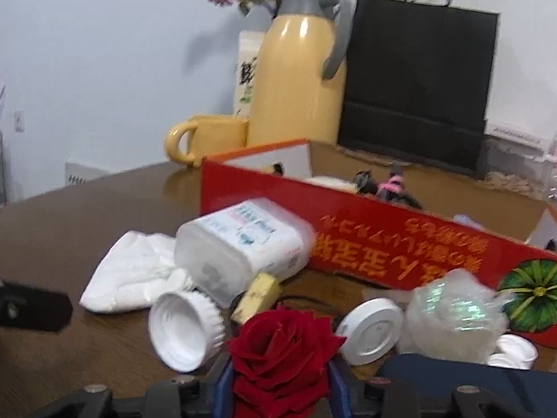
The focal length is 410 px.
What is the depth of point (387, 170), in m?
0.487
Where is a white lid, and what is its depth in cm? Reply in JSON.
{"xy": [186, 329], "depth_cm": 20.5}
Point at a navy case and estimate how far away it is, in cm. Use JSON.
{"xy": [527, 397], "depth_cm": 15.8}
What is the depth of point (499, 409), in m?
0.077
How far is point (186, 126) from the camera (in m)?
0.569
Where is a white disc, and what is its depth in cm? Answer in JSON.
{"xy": [371, 323], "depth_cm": 20.8}
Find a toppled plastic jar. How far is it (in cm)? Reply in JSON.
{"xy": [243, 250], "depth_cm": 24.9}
